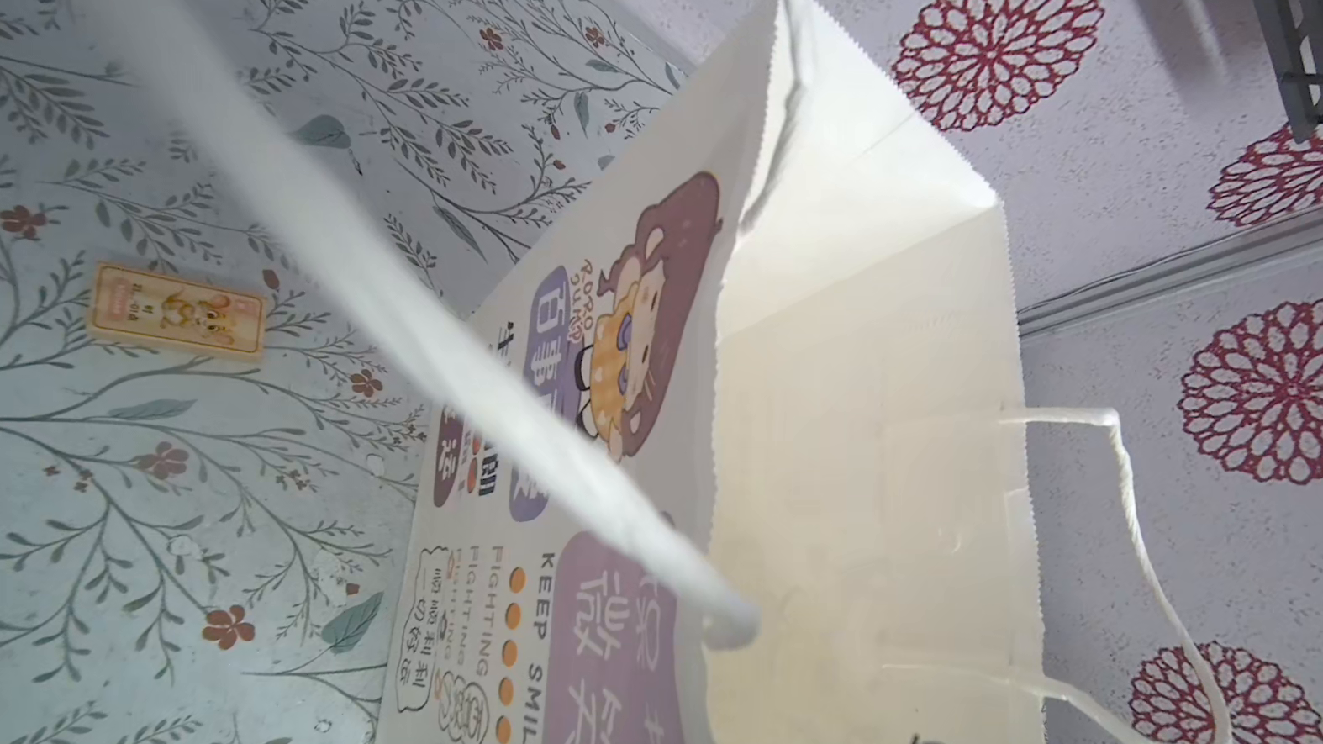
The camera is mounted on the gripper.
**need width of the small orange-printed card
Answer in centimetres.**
3.1 cm.

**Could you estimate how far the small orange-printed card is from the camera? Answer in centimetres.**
25.1 cm.

